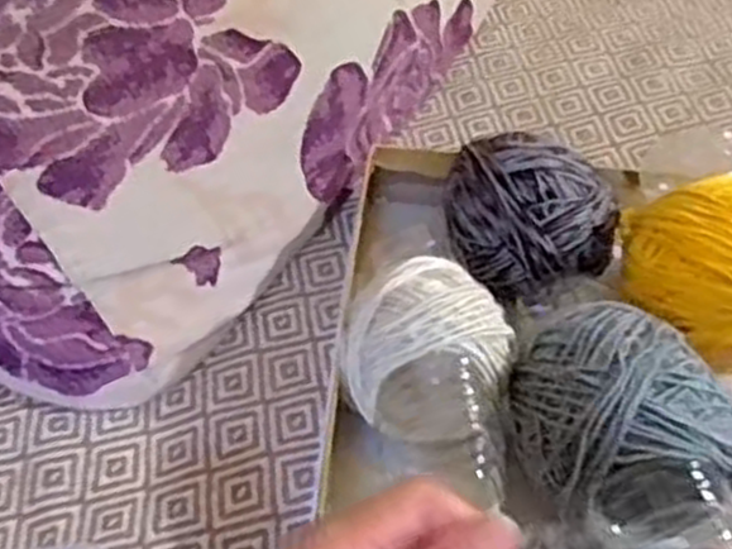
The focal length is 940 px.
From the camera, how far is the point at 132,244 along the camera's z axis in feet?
1.654

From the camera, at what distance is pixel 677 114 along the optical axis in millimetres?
721

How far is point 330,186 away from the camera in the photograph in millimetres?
616

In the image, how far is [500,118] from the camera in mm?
716

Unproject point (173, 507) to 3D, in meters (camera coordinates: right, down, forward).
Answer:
(-0.101, 0.120, 0.490)

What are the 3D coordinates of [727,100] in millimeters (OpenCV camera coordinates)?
(255, -129, 733)

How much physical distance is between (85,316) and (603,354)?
25.9 cm

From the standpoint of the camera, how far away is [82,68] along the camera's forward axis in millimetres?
477

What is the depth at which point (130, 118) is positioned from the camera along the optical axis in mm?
492

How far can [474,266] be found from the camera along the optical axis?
571 millimetres

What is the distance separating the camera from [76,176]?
475 millimetres

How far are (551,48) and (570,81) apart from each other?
43mm

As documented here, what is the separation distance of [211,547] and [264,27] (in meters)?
0.291

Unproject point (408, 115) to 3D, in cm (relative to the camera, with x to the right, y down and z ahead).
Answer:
(2.9, -12.0, 71.0)

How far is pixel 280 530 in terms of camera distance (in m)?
0.491
